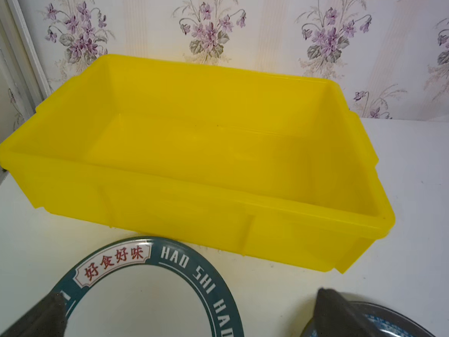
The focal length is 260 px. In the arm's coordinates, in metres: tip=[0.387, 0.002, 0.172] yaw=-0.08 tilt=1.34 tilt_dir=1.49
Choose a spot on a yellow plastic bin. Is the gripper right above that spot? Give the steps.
Yellow plastic bin: at (228, 159)
Going straight down, the gripper lands: below the image
Offset right in the image ≈ 0.058 m
Offset up in the image ≈ 0.254 m
Image right, in the arm's axes = (cos(yaw), sin(yaw)) = (cos(-0.08), sin(-0.08)) = (0.997, -0.080)
Image up, in the arm's axes = (-sin(yaw), cos(yaw)) = (0.080, 0.997)
Move = offset right × image right + offset up × image up = 0.058 × (0.997, -0.080) + 0.254 × (0.080, 0.997) = (0.078, 0.249) m
Goal = tip + move = (0.387, 0.002) + (0.078, 0.249) = (0.465, 0.251) m
Distance to move = √(0.078² + 0.249²) = 0.261 m
Lined up (within 0.02 m)? 0.261 ≥ 0.02, so no
